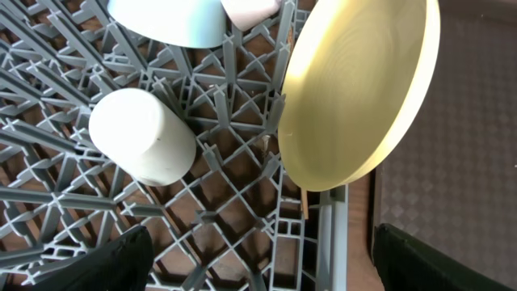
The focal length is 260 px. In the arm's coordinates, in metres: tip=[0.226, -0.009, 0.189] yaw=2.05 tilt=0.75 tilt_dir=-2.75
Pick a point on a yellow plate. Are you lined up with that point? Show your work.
Yellow plate: at (361, 68)
Spot straight below the gripper: (242, 228)
Offset right in the image: about 0.087 m
Offset up in the image: about 0.125 m
Image right, in the arm's axes = (cos(yaw), sin(yaw)) = (cos(2.05), sin(2.05)) = (-0.461, 0.887)
Image up, in the arm's axes = (-sin(yaw), cos(yaw)) = (-0.887, -0.461)
Move = offset right * image right + offset up * image up = 0.087 * (-0.461, 0.887) + 0.125 * (-0.887, -0.461) = (-0.151, 0.020) m
New position = tip + move = (0.226, -0.009) + (-0.151, 0.020) = (0.075, 0.011) m
Distance to move = sqrt((-0.151)^2 + 0.020^2) = 0.152 m
Lined up (within 0.02 m)? 0.152 >= 0.02, so no
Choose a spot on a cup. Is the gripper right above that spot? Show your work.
Cup: at (140, 134)
Spot straight below the gripper: (242, 228)
Offset right in the image: about -0.081 m
Offset up in the image: about 0.068 m
Image right, in the arm's axes = (cos(yaw), sin(yaw)) = (cos(2.05), sin(2.05)) = (-0.461, 0.887)
Image up, in the arm's axes = (-sin(yaw), cos(yaw)) = (-0.887, -0.461)
Move = offset right * image right + offset up * image up = -0.081 * (-0.461, 0.887) + 0.068 * (-0.887, -0.461) = (-0.023, -0.103) m
New position = tip + move = (0.226, -0.009) + (-0.023, -0.103) = (0.203, -0.112) m
Distance to move = sqrt((-0.023)^2 + (-0.103)^2) = 0.106 m
Lined up (within 0.02 m)? 0.106 >= 0.02, so no
